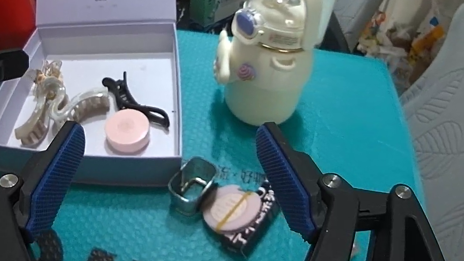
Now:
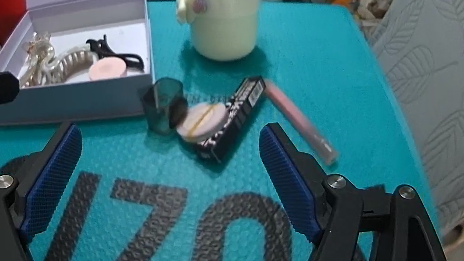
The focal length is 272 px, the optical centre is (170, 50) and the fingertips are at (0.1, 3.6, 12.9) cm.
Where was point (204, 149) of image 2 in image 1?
[232, 245]
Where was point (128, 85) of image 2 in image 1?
[153, 165]
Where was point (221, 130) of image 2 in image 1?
[253, 226]
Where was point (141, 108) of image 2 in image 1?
[163, 182]
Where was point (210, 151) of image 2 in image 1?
[239, 249]
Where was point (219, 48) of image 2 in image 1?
[256, 113]
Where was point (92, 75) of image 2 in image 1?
[109, 133]
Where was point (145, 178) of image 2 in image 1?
out of view
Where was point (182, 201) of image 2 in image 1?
out of view
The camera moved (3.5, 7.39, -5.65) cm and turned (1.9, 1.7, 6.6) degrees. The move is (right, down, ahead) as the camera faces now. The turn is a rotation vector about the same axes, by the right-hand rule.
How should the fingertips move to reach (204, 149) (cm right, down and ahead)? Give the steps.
Same point in image 1: (232, 245)
Lens distortion: too large to triangulate
Depth by eye ~ 23.4 cm
Right of the camera ~ 3.1 cm
Down from the camera ~ 9.0 cm
From the fingertips = (right, down, depth) - fingertips = (3.1, 9.0, 23.4) - (0.1, 3.6, 12.9) = (3.0, 5.4, 10.5) cm
Between the fingers? no
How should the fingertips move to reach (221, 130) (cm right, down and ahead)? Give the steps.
Same point in image 1: (253, 226)
Lens distortion: too large to triangulate
Depth by eye ~ 24.3 cm
Right of the camera ~ 4.8 cm
Down from the camera ~ 7.5 cm
From the fingertips = (right, down, depth) - fingertips = (4.8, 7.5, 24.3) - (0.1, 3.6, 12.9) = (4.7, 3.9, 11.4) cm
Between the fingers? no
